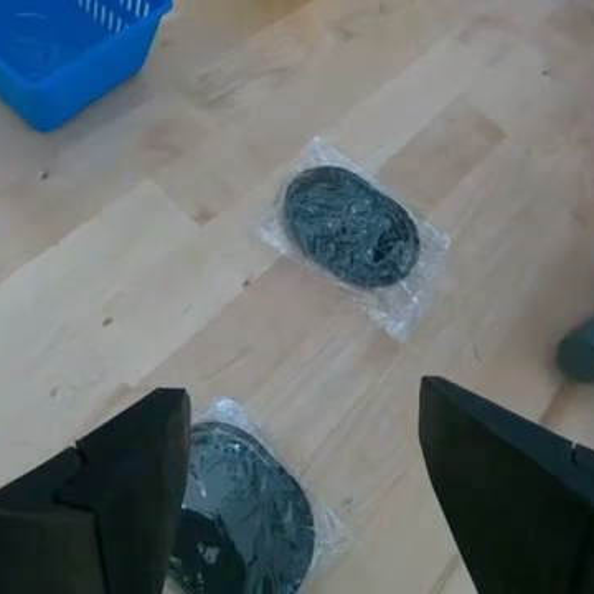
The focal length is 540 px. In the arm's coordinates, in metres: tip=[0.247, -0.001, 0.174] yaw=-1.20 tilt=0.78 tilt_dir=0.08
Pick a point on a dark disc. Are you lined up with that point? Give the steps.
Dark disc: pixel (350, 223)
Where the gripper would land if lowered straight down: (175, 472)
Gap right in the image ~ 0.106 m
Gap up in the image ~ 0.159 m
Image right, in the arm's axes = (cos(yaw), sin(yaw)) = (cos(-1.20), sin(-1.20)) = (0.362, -0.932)
Image up, in the arm's axes = (-sin(yaw), cos(yaw)) = (0.932, 0.362)
Move = gap right * image right + gap up * image up = 0.106 * (0.362, -0.932) + 0.159 * (0.932, 0.362) = (0.187, -0.041) m
Goal = tip + move = (0.247, -0.001) + (0.187, -0.041) = (0.434, -0.042) m
Distance to move = sqrt(0.187**2 + (-0.041)**2) = 0.191 m
Lined up (within 0.02 m)? 0.191 >= 0.02, so no
